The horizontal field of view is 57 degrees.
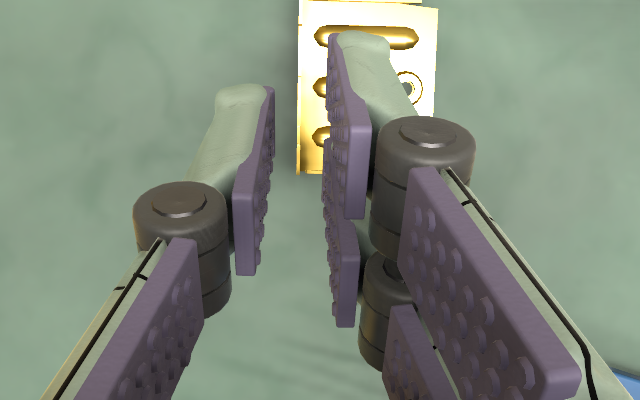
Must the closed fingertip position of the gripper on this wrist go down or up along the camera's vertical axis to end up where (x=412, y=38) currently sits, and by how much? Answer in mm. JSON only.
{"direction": "up", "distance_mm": 45}

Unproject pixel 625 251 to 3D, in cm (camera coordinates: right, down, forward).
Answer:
(11.2, 1.9, 21.7)

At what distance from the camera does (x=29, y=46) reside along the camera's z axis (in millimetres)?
199

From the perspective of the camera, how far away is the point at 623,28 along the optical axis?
206mm

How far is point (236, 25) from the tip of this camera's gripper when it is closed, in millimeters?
89

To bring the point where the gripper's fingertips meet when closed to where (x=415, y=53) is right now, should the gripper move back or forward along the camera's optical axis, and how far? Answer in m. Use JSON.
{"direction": "forward", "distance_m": 0.073}

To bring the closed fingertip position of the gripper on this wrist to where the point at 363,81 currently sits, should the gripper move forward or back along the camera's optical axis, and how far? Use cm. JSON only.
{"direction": "back", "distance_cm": 2.4}

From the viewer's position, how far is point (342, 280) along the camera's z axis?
0.360 ft

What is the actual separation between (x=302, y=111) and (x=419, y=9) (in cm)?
5.2

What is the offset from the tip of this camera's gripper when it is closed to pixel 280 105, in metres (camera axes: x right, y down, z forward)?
(-0.009, -0.023, 0.075)

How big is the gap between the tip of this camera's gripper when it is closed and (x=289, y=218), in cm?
8.3

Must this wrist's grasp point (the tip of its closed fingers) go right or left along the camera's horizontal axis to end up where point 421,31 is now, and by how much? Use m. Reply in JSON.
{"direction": "right", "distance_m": 0.039}

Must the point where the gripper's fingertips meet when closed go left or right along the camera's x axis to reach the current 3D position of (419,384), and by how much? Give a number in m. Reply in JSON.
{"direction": "right", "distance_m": 0.019}

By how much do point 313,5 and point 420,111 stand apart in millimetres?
51

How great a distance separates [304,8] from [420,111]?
5.3cm

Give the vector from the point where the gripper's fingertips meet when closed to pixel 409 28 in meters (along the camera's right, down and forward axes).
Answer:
(0.035, -0.048, 0.072)

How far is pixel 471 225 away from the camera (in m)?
0.072

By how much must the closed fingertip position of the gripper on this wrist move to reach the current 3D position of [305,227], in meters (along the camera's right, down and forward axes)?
(-0.001, 0.020, 0.082)

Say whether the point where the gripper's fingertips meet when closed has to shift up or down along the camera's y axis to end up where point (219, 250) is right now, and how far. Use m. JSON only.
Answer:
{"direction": "down", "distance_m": 0.018}

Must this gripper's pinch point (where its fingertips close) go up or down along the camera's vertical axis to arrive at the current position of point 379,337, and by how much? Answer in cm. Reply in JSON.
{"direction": "down", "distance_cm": 3.4}
